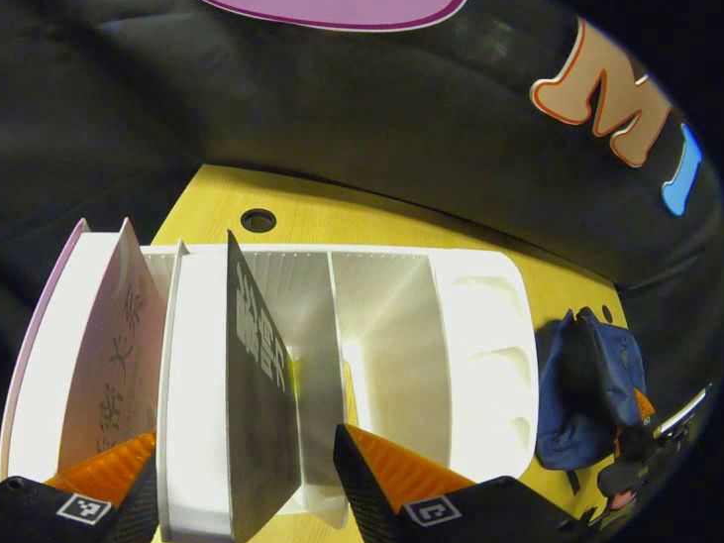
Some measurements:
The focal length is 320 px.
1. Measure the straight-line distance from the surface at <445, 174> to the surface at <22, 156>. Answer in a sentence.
The surface at <445, 174> and the surface at <22, 156> sit about 56.1 centimetres from each other.
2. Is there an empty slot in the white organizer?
Yes, the slot next to its white rounded end has no book in it.
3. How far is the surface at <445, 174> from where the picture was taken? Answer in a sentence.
The surface at <445, 174> has a depth from the camera of 42.1 centimetres.
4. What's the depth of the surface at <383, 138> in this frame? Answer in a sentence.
From the viewpoint of this photo, the surface at <383, 138> is 36.9 centimetres away.
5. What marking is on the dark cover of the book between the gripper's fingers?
Pale printed characters
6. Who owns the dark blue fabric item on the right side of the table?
The photo doesn't show who owns it.
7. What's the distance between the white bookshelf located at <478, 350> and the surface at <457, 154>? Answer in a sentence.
The white bookshelf located at <478, 350> and the surface at <457, 154> are 27.7 centimetres apart.
